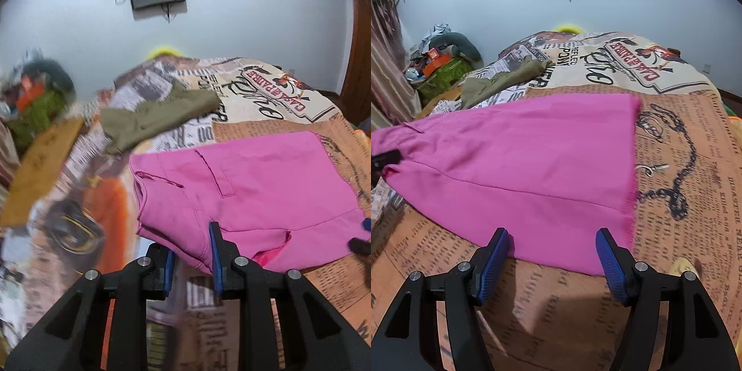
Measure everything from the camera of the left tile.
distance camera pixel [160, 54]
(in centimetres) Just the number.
115.9
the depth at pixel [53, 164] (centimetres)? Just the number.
47.0
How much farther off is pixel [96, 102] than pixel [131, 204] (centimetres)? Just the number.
55.2
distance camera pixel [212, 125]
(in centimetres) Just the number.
36.5
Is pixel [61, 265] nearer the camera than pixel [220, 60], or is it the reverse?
pixel [61, 265]
